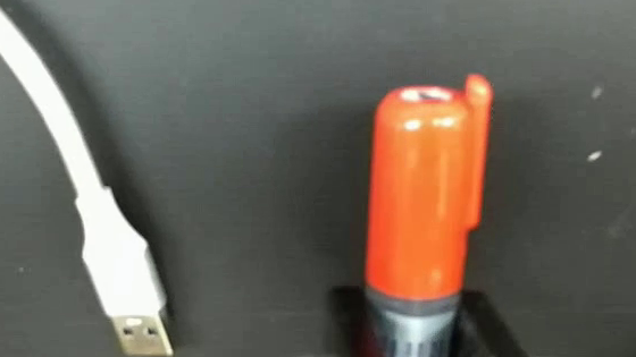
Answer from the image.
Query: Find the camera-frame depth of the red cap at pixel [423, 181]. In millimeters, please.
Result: Around 147 mm
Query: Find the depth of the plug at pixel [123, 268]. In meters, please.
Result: Around 0.171 m
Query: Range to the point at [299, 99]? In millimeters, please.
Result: Around 169 mm
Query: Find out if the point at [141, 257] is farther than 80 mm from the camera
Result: Yep
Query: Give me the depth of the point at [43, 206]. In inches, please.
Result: Around 6.8 in
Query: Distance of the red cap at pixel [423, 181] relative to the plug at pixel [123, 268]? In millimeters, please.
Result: Around 66 mm
